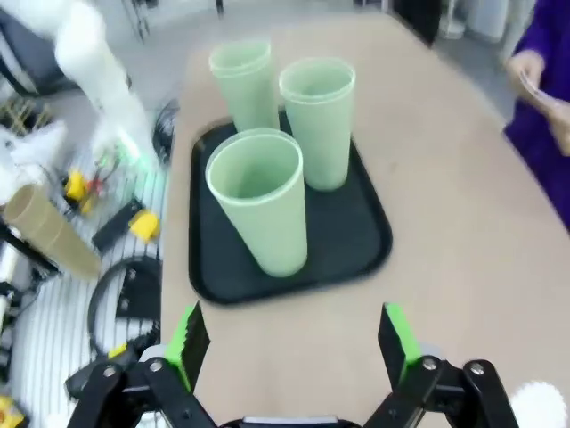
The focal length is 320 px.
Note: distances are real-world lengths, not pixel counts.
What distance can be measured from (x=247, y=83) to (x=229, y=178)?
165 mm

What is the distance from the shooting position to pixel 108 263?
0.629 m

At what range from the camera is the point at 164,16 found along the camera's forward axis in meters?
3.160

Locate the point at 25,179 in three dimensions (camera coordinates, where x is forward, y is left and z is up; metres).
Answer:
(0.762, 0.821, 0.135)

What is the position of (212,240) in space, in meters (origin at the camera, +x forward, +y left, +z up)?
(0.436, 0.106, -0.024)

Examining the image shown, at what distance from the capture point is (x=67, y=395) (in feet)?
1.350

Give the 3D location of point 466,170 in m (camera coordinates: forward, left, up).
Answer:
(0.444, -0.273, 0.081)

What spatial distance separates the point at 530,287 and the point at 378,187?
0.837 feet

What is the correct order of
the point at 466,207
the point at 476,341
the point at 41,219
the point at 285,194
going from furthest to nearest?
the point at 41,219, the point at 466,207, the point at 476,341, the point at 285,194

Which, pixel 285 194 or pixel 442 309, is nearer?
pixel 285 194

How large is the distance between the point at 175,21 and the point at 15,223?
3.927 meters

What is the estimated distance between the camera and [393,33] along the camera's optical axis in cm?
70.8

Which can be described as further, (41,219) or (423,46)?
(423,46)

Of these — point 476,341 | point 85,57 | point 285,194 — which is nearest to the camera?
point 285,194

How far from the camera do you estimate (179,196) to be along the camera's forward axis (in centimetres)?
48.9

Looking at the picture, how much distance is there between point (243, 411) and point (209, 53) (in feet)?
2.701

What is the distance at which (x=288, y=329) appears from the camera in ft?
1.169

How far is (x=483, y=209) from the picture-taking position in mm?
403

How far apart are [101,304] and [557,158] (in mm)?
920

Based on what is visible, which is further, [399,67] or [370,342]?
[399,67]

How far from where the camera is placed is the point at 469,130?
19.28 inches

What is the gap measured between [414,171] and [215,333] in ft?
1.176

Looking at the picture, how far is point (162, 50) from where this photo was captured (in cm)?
282.9
